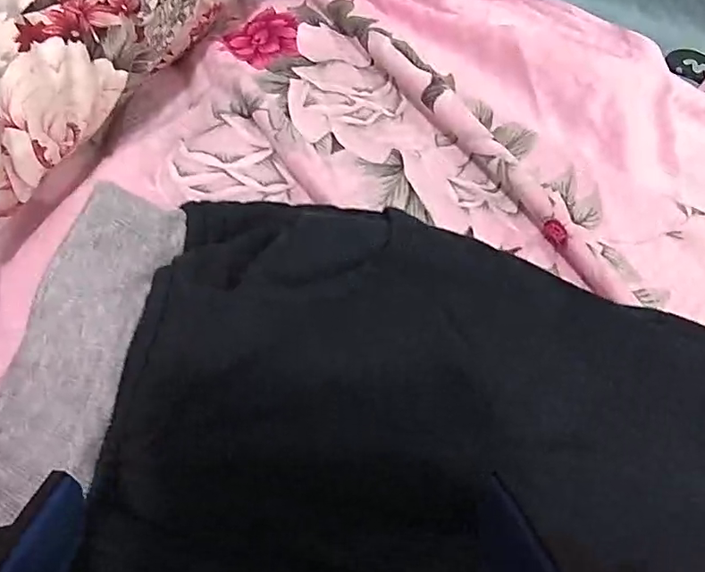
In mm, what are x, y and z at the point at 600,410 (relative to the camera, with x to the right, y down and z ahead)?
(74, 35, 147)

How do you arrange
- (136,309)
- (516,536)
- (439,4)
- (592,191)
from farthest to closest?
1. (439,4)
2. (592,191)
3. (136,309)
4. (516,536)

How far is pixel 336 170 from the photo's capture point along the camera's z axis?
0.236m

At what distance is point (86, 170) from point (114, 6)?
2.97 inches

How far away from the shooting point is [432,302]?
0.158m

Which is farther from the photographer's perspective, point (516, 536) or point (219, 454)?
point (219, 454)

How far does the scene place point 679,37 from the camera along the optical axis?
38.9 cm

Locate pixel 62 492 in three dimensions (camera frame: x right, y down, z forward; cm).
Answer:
(-5.8, 4.2, 9.5)

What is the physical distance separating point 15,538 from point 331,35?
31.2 cm

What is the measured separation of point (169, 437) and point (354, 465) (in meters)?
0.046

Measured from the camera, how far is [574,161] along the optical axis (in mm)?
263

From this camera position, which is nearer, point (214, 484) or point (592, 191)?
point (214, 484)

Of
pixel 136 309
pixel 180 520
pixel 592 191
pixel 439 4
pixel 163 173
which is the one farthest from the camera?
pixel 439 4

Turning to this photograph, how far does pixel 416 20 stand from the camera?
0.325 m

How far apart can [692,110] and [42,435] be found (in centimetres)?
38.3

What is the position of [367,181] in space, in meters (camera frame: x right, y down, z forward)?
(0.007, -0.045, 0.237)

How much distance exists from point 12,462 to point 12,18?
6.23 inches

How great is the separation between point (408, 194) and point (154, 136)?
0.121 metres

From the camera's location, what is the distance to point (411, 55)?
28.5cm

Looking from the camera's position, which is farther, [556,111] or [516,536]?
[556,111]

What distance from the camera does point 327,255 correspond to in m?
0.163

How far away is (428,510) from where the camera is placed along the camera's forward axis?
4.89 inches

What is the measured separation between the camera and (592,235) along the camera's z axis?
236mm
